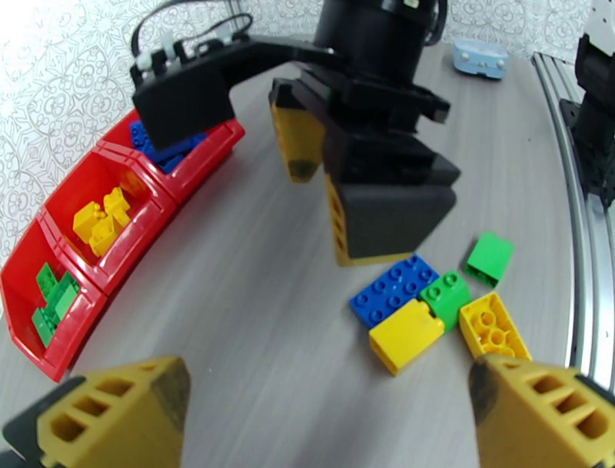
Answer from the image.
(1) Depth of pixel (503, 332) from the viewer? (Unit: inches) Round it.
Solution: 7 in from the camera.
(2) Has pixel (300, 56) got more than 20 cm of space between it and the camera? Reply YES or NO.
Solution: NO.
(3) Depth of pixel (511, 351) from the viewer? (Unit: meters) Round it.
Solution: Somewhere near 0.18 m.
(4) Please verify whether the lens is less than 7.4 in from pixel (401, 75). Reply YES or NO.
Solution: YES.
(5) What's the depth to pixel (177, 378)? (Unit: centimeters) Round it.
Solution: Somewhere near 8 cm.
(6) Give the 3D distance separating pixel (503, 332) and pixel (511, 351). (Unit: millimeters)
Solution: They're about 16 mm apart.
